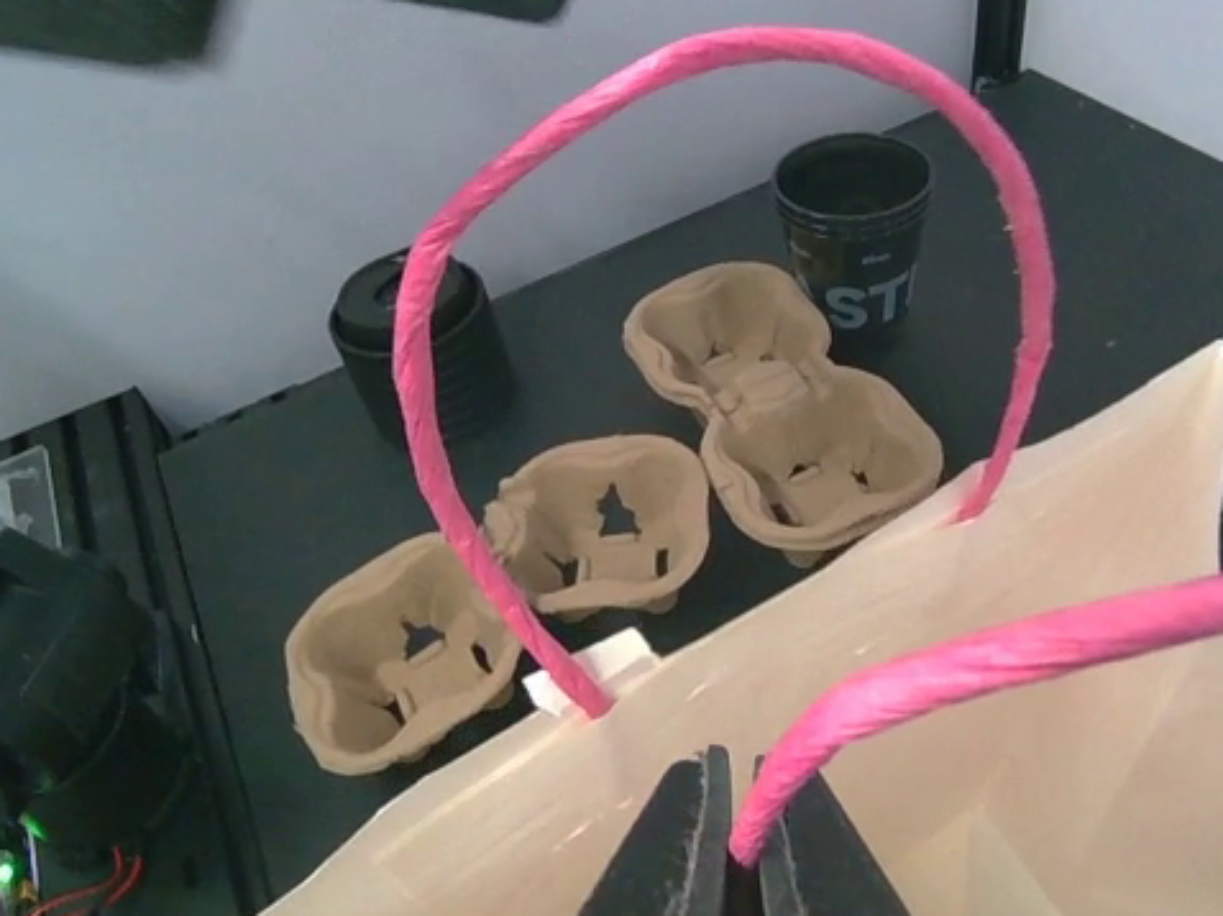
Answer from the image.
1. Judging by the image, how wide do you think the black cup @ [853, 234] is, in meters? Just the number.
0.07
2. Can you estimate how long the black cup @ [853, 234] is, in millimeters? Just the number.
108
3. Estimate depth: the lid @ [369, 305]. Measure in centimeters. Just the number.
55
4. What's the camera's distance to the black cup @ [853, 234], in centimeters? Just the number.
53
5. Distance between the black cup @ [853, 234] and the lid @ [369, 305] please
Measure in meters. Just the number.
0.27
